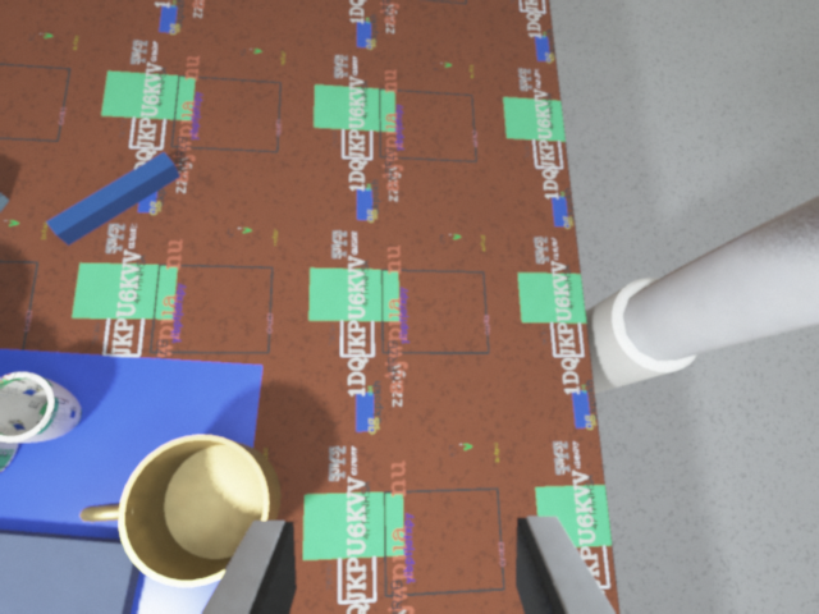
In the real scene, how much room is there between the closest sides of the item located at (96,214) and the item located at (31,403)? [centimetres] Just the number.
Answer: 12.4
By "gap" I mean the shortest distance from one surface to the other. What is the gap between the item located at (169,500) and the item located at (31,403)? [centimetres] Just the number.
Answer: 5.9
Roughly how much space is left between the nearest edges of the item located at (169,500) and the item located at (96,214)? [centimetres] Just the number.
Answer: 21.0
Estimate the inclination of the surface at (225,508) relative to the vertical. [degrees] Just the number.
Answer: 90
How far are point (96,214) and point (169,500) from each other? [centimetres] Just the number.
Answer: 24.6
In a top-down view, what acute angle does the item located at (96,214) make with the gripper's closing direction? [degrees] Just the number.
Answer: 40
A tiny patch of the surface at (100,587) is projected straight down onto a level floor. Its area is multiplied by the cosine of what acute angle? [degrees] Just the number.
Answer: 0
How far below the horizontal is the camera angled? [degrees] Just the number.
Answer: 72
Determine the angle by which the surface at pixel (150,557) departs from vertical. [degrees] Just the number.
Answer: 0
